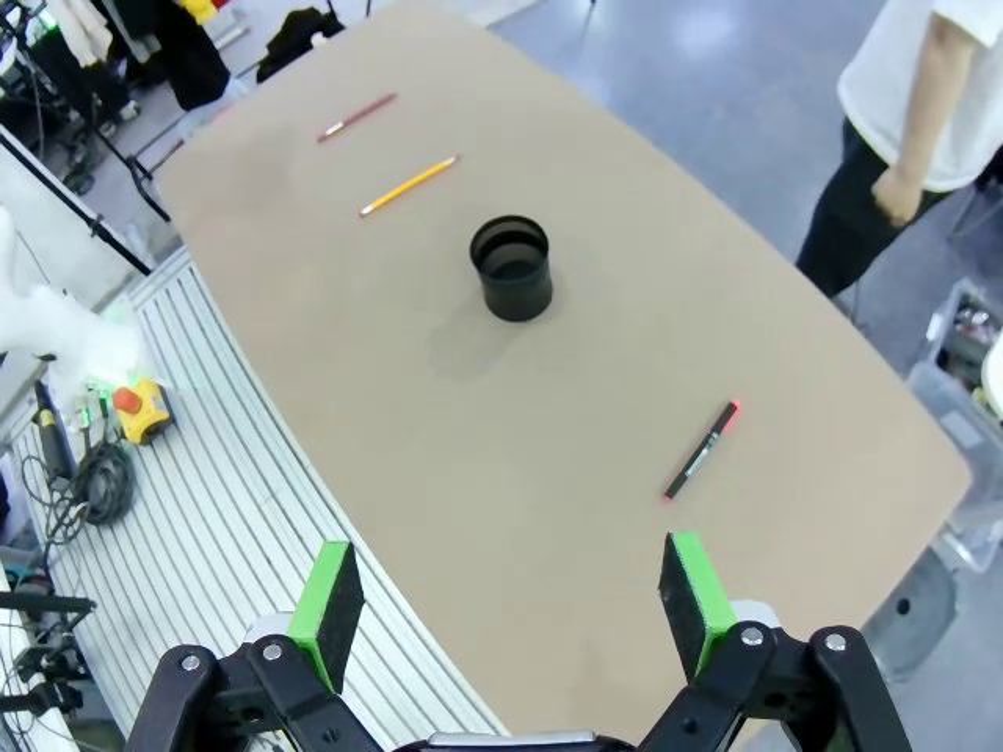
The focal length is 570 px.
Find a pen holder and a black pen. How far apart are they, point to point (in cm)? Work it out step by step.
Pen holder: pixel (510, 249), depth ≈ 62.5 cm
Black pen: pixel (729, 414), depth ≈ 58.3 cm
Difference in the image plane ≈ 30.0 cm
Depth difference = 62.5 − 58.3 = 4.2 cm
Straight-line distance = √(difference in the image plane² + depth difference²) = √(30.0² + 4.2²) = 30.3 cm
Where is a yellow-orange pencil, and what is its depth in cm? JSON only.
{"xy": [433, 171], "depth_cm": 73.9}
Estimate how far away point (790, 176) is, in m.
1.733
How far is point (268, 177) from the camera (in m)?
0.781
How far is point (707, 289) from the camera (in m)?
0.640
